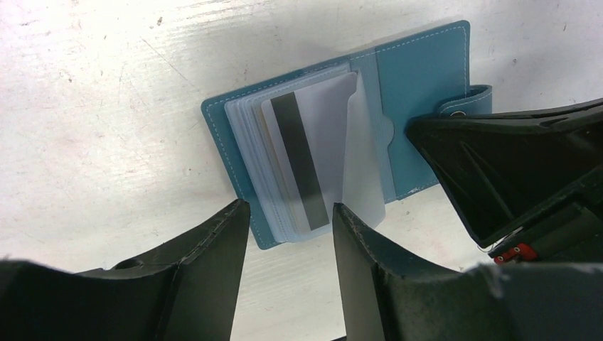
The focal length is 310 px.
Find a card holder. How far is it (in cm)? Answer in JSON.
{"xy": [411, 71], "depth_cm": 18.4}
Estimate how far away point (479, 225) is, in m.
0.156
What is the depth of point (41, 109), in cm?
15.0
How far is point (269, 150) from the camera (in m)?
0.176
